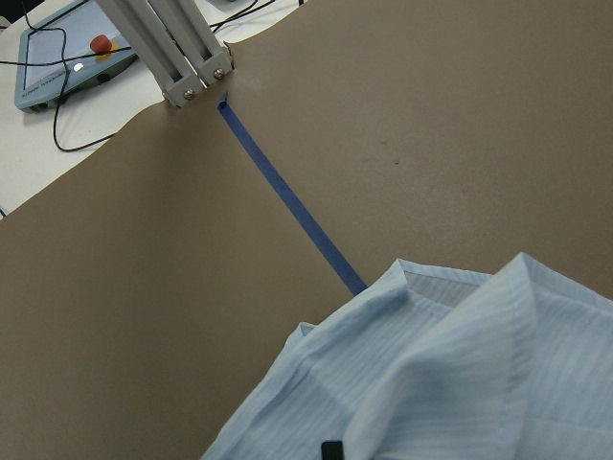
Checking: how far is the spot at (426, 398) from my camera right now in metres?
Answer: 0.203
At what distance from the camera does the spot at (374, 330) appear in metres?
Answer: 0.250
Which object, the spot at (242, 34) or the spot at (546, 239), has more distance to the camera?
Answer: spot at (242, 34)
